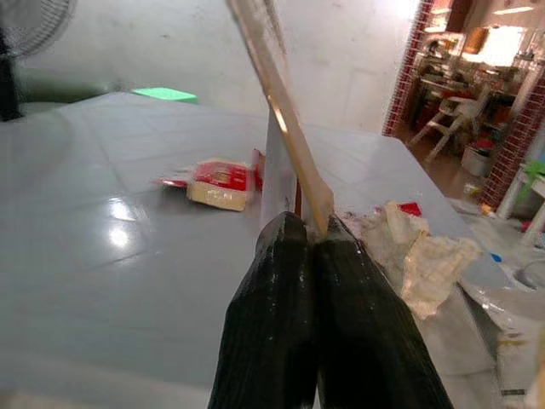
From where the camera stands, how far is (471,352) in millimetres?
268

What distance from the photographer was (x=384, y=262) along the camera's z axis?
318mm

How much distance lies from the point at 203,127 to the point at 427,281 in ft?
2.064

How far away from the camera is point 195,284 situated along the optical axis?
0.299m

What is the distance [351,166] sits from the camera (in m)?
0.655

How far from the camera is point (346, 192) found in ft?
1.754

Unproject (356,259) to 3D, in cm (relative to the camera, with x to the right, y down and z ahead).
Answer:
(1.7, 1.2, 7.0)

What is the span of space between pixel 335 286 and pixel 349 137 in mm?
842

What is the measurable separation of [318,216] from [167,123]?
0.768 metres

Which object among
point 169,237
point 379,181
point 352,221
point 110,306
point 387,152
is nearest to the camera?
point 110,306

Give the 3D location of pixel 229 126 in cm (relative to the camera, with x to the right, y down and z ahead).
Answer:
(-10.3, -18.0, 82.8)

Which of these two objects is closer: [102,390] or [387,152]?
[102,390]

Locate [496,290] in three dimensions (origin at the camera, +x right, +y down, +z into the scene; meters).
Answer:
(0.229, 0.091, 0.349)

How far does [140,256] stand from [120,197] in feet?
0.416

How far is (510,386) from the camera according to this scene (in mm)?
243

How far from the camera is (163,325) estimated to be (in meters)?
0.256

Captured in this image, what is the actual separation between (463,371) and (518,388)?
33mm

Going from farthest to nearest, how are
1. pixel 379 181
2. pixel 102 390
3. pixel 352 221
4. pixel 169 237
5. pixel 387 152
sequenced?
1. pixel 387 152
2. pixel 379 181
3. pixel 352 221
4. pixel 169 237
5. pixel 102 390

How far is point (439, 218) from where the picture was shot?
50.1 centimetres

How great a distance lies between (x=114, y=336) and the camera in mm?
242

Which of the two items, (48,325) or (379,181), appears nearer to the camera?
(48,325)

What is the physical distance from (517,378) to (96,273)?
0.336 meters

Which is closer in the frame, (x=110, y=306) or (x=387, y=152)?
(x=110, y=306)
